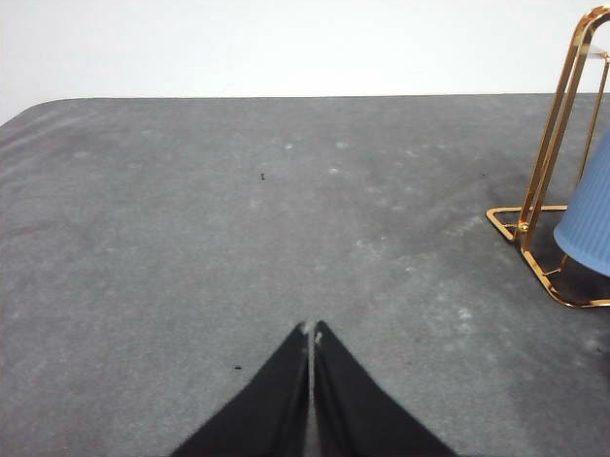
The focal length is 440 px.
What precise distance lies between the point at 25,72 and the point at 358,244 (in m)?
0.612

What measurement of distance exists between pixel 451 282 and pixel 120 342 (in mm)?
231

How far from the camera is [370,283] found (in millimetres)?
326

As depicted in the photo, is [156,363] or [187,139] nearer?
[156,363]

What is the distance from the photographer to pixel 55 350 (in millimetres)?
284

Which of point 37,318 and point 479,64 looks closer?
point 37,318

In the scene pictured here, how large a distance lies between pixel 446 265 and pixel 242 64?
1.631ft

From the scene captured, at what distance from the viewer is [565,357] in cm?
26.6

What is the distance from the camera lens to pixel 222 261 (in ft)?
1.191

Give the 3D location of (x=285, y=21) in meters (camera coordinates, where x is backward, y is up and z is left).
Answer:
(-0.657, 0.306, 0.029)

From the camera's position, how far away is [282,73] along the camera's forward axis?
0.700 metres

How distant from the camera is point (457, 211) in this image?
0.411 metres

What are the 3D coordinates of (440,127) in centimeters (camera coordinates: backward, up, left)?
(-60.5, 13.9, -18.6)

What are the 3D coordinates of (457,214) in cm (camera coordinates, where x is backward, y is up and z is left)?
(-40.4, 1.2, -14.0)

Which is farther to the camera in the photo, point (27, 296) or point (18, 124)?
point (18, 124)

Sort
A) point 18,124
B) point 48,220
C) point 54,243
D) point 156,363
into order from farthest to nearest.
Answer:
point 18,124 → point 48,220 → point 54,243 → point 156,363

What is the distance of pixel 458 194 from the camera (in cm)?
43.7

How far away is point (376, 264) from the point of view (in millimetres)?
345

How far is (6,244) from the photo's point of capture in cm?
36.8

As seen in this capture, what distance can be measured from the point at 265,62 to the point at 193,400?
56.7 centimetres

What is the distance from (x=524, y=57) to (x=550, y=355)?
0.587m

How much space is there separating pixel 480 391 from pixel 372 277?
0.112 metres

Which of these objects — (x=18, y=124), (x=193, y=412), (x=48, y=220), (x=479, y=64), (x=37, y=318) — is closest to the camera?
(x=193, y=412)
